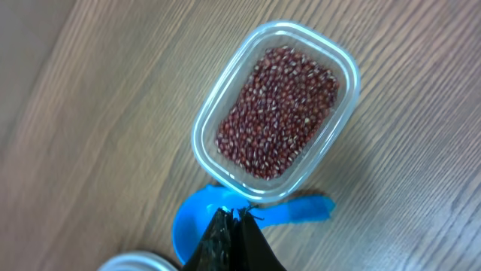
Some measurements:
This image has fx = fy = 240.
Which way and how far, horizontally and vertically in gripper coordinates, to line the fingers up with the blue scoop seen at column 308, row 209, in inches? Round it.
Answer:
Right 3in, then down 5in
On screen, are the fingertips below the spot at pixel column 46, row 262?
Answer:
No
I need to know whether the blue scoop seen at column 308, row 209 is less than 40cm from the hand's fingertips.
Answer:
Yes
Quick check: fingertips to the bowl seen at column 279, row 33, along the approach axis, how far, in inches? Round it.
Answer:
About 7in
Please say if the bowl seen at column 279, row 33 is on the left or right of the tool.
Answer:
Right
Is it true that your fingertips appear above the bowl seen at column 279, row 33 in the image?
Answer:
No
